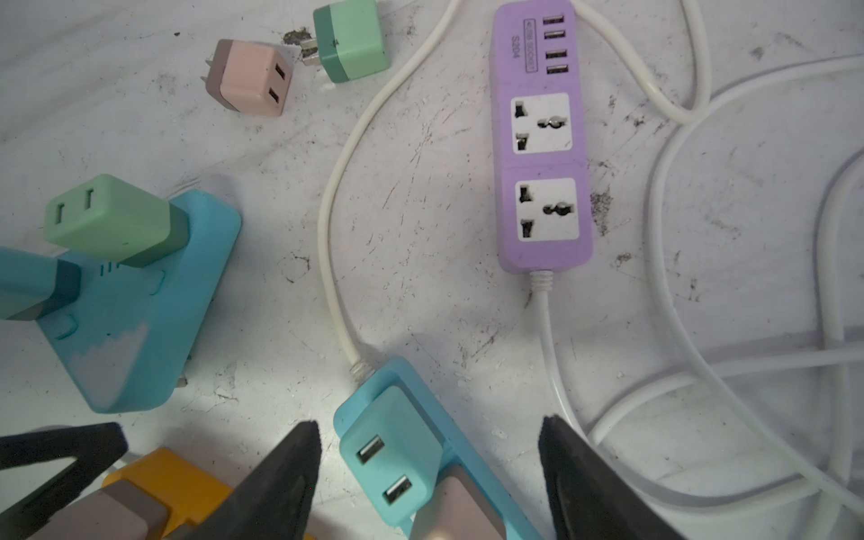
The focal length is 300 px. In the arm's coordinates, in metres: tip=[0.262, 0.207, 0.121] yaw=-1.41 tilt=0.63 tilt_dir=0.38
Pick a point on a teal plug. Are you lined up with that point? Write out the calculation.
Teal plug: pixel (390, 461)
Going straight down, the gripper lands at: (449, 367)
Gap right in the image ≈ -0.020 m
Gap up in the image ≈ -0.021 m
Image right, in the arm's axes = (cos(yaw), sin(yaw)) = (cos(-1.41), sin(-1.41)) = (0.160, -0.987)
Image up, in the arm's axes = (-sin(yaw), cos(yaw)) = (0.987, 0.160)
Move = gap right × image right + gap up × image up = -0.020 × (0.160, -0.987) + (-0.021) × (0.987, 0.160) = (-0.024, 0.016) m
Target = tip + move = (0.262, 0.207) + (-0.024, 0.016) = (0.238, 0.223) m
Length of the move = √((-0.024)² + 0.016²) = 0.029 m
Lined up (within 0.02 m)? 0.029 ≥ 0.02, so no
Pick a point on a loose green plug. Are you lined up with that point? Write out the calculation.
Loose green plug: pixel (351, 40)
Going straight down, the gripper lands at: (449, 367)
Gap right in the image ≈ -0.062 m
Gap up in the image ≈ 0.208 m
Image right, in the arm's axes = (cos(yaw), sin(yaw)) = (cos(-1.41), sin(-1.41)) = (0.160, -0.987)
Image up, in the arm's axes = (-sin(yaw), cos(yaw)) = (0.987, 0.160)
Move = gap right × image right + gap up × image up = -0.062 × (0.160, -0.987) + 0.208 × (0.987, 0.160) = (0.195, 0.094) m
Target = tip + move = (0.262, 0.207) + (0.195, 0.094) = (0.457, 0.301) m
Length of the move = √(0.195² + 0.094²) = 0.216 m
Lined up (within 0.02 m)? 0.216 ≥ 0.02, so no
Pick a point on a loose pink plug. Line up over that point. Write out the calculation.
Loose pink plug: pixel (252, 77)
Going straight down, the gripper lands at: (449, 367)
Gap right in the image ≈ -0.134 m
Gap up in the image ≈ 0.190 m
Image right, in the arm's axes = (cos(yaw), sin(yaw)) = (cos(-1.41), sin(-1.41)) = (0.160, -0.987)
Image up, in the arm's axes = (-sin(yaw), cos(yaw)) = (0.987, 0.160)
Move = gap right × image right + gap up × image up = -0.134 × (0.160, -0.987) + 0.190 × (0.987, 0.160) = (0.166, 0.163) m
Target = tip + move = (0.262, 0.207) + (0.166, 0.163) = (0.428, 0.370) m
Length of the move = √(0.166² + 0.163²) = 0.233 m
Lined up already (within 0.02 m)? 0.233 ≥ 0.02, so no
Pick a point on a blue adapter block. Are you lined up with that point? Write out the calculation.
Blue adapter block: pixel (140, 303)
Going straight down, the gripper lands at: (449, 367)
Gap right in the image ≈ -0.186 m
Gap up in the image ≈ 0.040 m
Image right, in the arm's axes = (cos(yaw), sin(yaw)) = (cos(-1.41), sin(-1.41)) = (0.160, -0.987)
Image up, in the arm's axes = (-sin(yaw), cos(yaw)) = (0.987, 0.160)
Move = gap right × image right + gap up × image up = -0.186 × (0.160, -0.987) + 0.040 × (0.987, 0.160) = (0.010, 0.190) m
Target = tip + move = (0.262, 0.207) + (0.010, 0.190) = (0.272, 0.397) m
Length of the move = √(0.010² + 0.190²) = 0.190 m
Lined up (within 0.02 m)? 0.190 ≥ 0.02, so no
